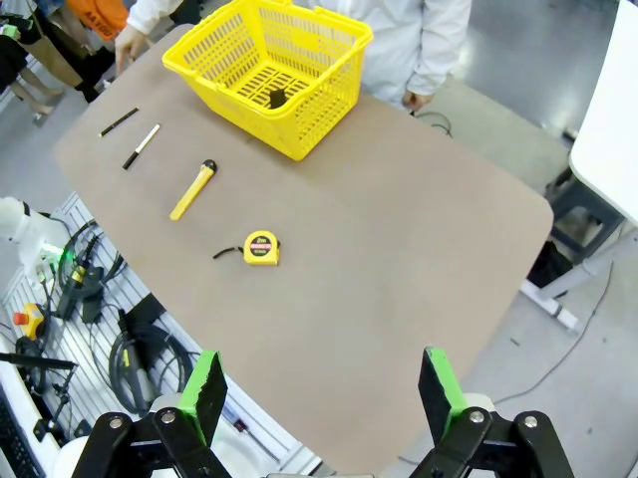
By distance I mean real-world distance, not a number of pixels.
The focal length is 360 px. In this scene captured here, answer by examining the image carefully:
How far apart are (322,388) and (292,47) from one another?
2.235ft

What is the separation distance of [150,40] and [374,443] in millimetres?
3147

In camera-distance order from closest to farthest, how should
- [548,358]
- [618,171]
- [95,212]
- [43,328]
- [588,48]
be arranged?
1. [618,171]
2. [95,212]
3. [43,328]
4. [548,358]
5. [588,48]

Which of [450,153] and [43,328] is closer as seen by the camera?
[450,153]

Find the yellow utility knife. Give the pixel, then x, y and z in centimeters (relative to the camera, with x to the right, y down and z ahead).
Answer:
(194, 190), at (-24.8, -11.2, 68.9)

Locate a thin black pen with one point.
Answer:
(118, 121)

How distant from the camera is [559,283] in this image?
1129 mm

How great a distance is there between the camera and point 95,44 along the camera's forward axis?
7.589 feet

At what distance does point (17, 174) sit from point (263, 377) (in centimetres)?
292.0

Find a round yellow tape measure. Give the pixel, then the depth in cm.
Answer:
(261, 248), 61.0 cm

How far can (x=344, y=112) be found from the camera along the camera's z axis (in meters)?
0.68

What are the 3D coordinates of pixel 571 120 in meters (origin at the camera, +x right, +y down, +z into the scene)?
(1.494, -0.744, 1.678)

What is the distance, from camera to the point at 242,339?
582 mm

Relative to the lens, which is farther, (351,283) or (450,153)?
(450,153)

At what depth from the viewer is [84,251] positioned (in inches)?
34.09

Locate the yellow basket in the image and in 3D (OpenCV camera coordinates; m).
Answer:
(270, 73), at (-0.114, -0.410, 0.783)

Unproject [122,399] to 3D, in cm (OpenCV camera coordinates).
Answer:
(-46.0, 35.8, 70.7)

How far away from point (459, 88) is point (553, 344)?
1.44 meters

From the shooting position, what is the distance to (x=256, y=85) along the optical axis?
2.543ft

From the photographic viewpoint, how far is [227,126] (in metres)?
0.75

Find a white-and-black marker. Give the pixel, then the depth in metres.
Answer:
(141, 146), 0.769 metres

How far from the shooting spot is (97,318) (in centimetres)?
79.9
